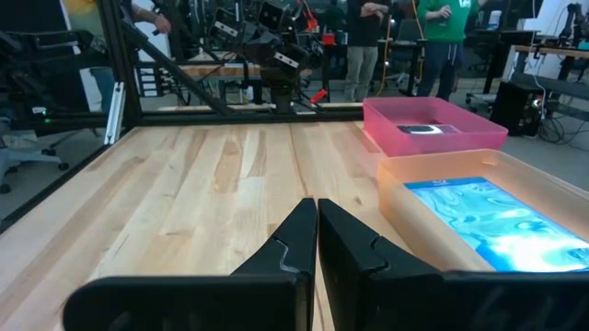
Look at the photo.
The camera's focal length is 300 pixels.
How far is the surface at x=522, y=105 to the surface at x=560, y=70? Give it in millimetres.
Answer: around 598 millimetres
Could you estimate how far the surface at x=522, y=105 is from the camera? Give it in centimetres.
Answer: around 295.0 centimetres
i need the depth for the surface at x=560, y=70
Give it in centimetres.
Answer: around 303.3 centimetres
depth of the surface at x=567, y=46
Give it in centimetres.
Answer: around 290.7 centimetres
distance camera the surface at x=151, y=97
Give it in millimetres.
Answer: around 1766 millimetres
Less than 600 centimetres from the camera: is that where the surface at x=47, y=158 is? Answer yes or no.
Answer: yes
